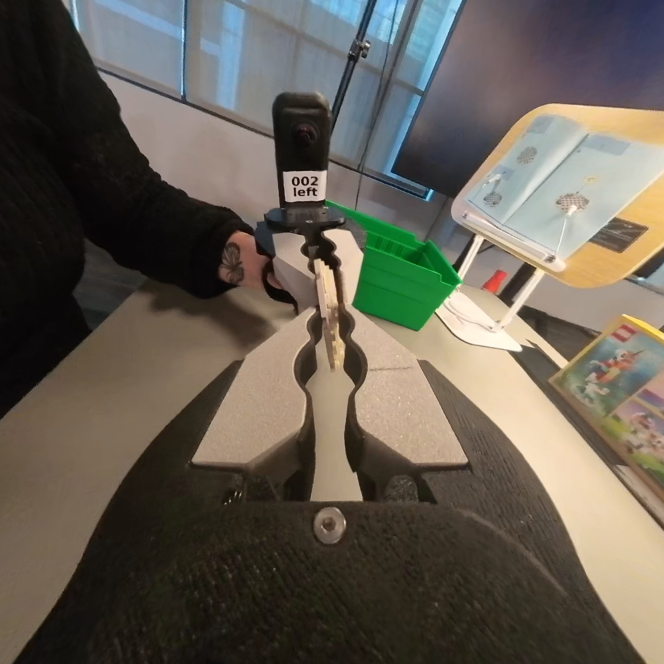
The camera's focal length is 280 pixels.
Which sits further from the lens, the spot at pixel (550, 447) or the white-footed book stand @ (481, 323)?
The white-footed book stand @ (481, 323)
Which sits further from the lens, the colourful lego box @ (618, 395) or the tabletop @ (108, 413)?
The colourful lego box
Which sits further from the lens, the spot at pixel (73, 113) or the spot at pixel (630, 185)?
The spot at pixel (630, 185)
Which sits further from the lens, the spot at pixel (641, 93) or the bin @ (402, 284)?
The spot at pixel (641, 93)
Which sits further from the lens, the spot at pixel (469, 115) or the spot at pixel (486, 399)?
The spot at pixel (469, 115)
What distance is the spot at pixel (652, 535) from the camera at?
27.8 centimetres
how far is the bin @ (402, 284) from the white-footed book stand @ (481, 323) in real life
26.1 centimetres
